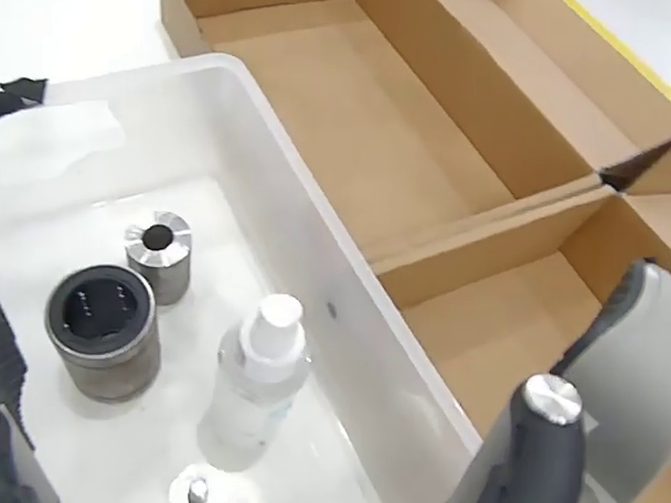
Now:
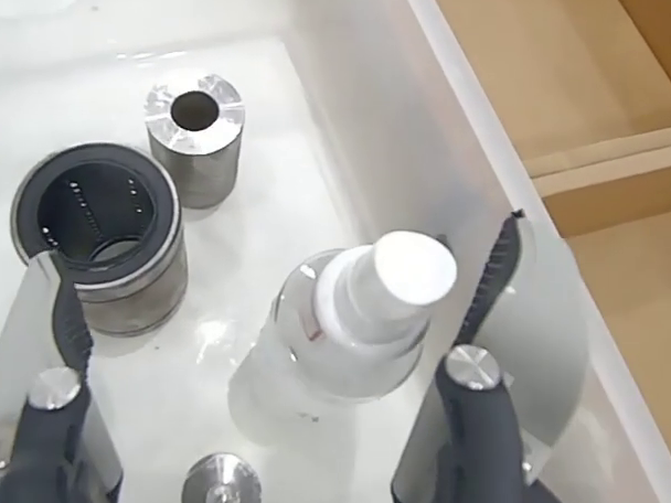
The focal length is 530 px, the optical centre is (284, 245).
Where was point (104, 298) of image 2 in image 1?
[100, 365]
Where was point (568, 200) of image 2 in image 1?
[405, 273]
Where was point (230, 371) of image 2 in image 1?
[196, 420]
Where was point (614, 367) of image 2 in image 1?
[426, 364]
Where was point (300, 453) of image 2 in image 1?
[253, 473]
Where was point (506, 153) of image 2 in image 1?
[351, 246]
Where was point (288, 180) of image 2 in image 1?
[227, 278]
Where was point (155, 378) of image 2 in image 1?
[141, 431]
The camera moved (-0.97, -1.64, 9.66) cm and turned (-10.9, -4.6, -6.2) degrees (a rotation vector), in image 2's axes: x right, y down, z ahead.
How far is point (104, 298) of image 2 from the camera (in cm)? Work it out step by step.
Match in image 1: (100, 365)
Lens distortion: small
With the camera's turn undone = (100, 365) rotated by (10.9, 4.6, 6.2) degrees = (144, 243)
Parallax in y = 243 - 298 = -55 px
Pixels from centre = 243 - 245 = -2 px
Depth = (focal length * move down - pixels from centre * move ahead) / parallax = (530 * (-1.64) - (-2) * 9.66) / (-55) = (-869.2 - (-19.32)) / (-55) = -849.88 / (-55) = 15.5 cm
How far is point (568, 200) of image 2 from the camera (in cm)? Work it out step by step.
Match in image 1: (405, 273)
Lens distortion: too large to triangulate
Depth by eye ~ 20.0 cm
